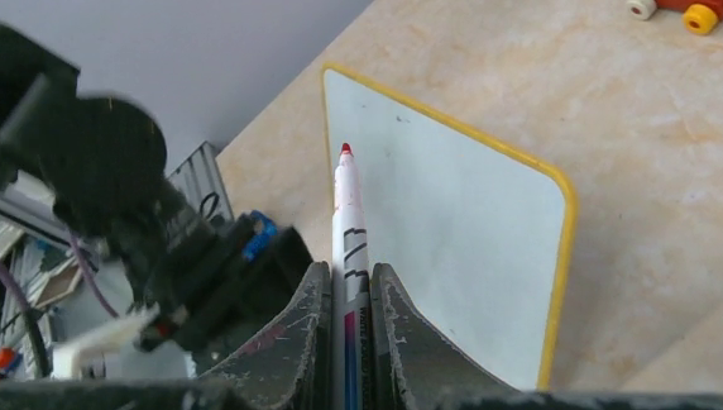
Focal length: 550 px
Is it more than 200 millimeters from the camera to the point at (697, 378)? Yes
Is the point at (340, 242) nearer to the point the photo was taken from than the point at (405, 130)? Yes
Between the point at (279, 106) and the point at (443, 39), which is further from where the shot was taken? The point at (279, 106)
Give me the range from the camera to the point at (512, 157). 329 millimeters
